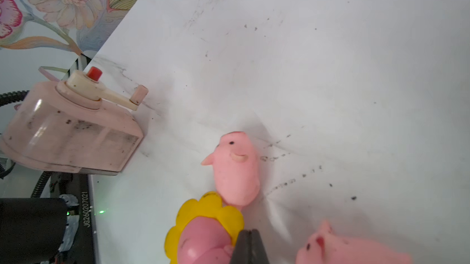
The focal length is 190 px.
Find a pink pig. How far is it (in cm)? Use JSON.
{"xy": [232, 160], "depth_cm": 11.9}
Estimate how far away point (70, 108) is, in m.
0.156
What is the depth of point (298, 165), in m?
0.127
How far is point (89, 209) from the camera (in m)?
0.220
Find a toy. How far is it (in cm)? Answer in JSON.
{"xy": [214, 232], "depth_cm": 10.5}
